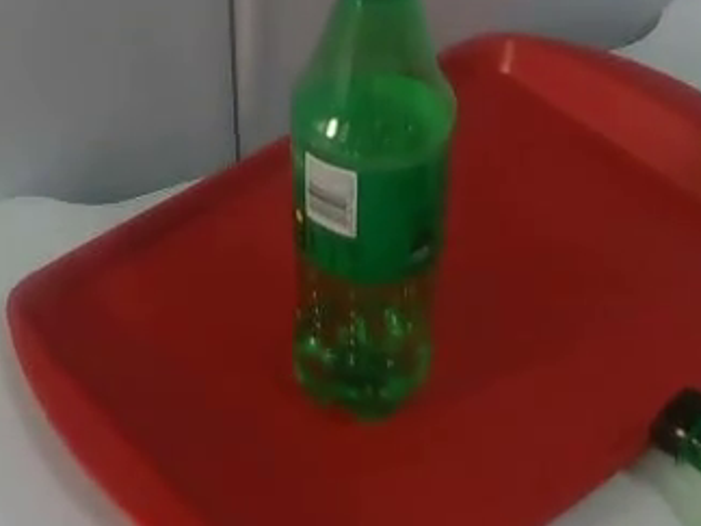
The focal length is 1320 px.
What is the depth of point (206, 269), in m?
0.671
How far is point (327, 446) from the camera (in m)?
0.590
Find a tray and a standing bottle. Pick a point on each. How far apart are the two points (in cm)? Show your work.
Tray: pixel (578, 217), depth ≈ 68.5 cm
Standing bottle: pixel (371, 185), depth ≈ 48.9 cm
Gap across the image ≈ 13.2 cm
Depth gap = 68.5 − 48.9 = 19.6 cm
Distance = √(gap across the image² + depth gap²) = √(13.2² + 19.6²) = 23.6 cm
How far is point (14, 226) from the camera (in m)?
0.706
